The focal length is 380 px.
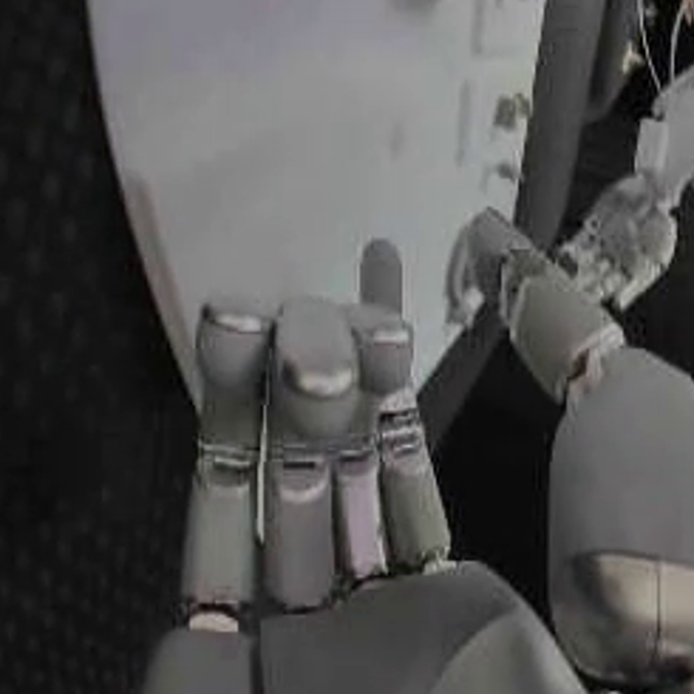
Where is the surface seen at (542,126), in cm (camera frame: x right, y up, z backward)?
(24.3, 23.6, -41.6)

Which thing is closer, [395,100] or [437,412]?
[395,100]

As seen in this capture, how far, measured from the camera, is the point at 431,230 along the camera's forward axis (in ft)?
0.875

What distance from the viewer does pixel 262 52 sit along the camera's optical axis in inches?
4.81

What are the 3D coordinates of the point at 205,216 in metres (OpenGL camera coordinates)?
(-0.052, 0.036, -0.131)

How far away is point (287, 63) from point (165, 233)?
0.066 metres

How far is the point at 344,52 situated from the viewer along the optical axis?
148mm

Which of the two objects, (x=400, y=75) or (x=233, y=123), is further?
(x=400, y=75)

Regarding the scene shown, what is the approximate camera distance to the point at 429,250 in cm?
27.2

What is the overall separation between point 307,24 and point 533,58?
304 mm

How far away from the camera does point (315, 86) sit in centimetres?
14.5

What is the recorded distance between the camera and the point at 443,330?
348 millimetres

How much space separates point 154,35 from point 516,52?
0.306m

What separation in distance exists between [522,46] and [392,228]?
21.4cm

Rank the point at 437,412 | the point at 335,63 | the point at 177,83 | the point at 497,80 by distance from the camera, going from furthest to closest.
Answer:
the point at 437,412, the point at 497,80, the point at 335,63, the point at 177,83

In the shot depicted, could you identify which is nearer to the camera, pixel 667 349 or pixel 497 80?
pixel 497 80

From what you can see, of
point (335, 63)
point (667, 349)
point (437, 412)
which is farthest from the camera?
point (667, 349)

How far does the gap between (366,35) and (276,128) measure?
0.193 feet

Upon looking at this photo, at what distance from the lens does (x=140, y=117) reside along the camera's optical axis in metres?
0.101

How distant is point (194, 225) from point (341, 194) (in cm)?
7.5

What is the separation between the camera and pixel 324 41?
0.139 metres

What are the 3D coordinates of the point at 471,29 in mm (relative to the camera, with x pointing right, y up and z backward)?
(73, 171, -210)

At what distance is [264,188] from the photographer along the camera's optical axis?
0.477 ft
